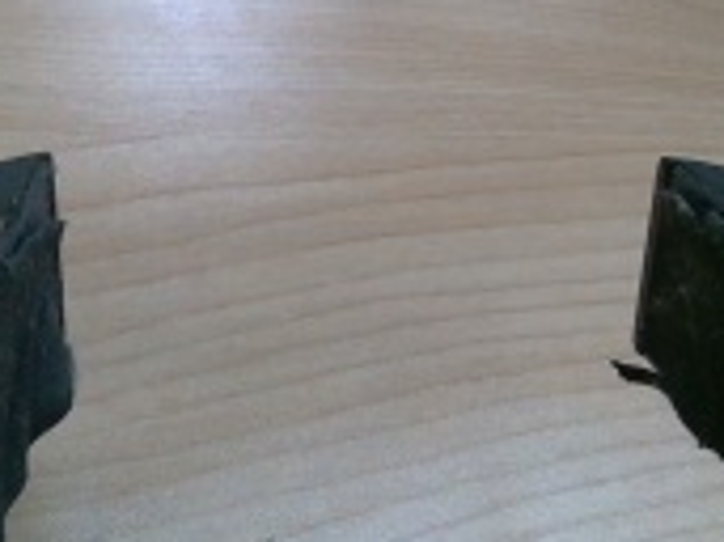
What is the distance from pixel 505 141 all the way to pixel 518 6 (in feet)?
0.18

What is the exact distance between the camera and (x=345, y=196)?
171 mm

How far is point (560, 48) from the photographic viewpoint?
0.743 ft

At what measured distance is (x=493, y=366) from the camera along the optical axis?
0.16 m

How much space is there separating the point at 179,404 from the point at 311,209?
48 millimetres

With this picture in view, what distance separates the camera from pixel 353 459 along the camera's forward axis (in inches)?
5.41

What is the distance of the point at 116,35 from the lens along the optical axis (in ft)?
0.59

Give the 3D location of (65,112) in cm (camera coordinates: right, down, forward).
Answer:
(-5.4, -2.9, 16.1)

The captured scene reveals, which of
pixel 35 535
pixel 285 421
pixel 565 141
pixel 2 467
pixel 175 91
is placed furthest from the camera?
pixel 565 141

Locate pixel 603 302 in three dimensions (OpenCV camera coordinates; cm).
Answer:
(4.4, 0.5, 17.5)

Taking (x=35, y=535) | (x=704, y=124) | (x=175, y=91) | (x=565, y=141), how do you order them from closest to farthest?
1. (x=35, y=535)
2. (x=175, y=91)
3. (x=565, y=141)
4. (x=704, y=124)

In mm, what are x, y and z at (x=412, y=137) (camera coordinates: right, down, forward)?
(10, -27, 188)

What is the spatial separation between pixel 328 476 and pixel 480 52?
0.12 meters

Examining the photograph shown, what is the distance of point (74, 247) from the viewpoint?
0.14m

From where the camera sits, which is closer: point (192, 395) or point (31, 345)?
point (31, 345)

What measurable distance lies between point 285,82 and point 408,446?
81 millimetres

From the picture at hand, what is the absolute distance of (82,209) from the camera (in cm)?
14.9

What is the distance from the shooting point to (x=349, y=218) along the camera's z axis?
0.550 ft

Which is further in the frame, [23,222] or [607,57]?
[607,57]

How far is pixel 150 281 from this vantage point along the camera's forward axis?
145mm

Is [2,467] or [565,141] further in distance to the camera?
[565,141]

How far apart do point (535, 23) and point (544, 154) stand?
0.05 m
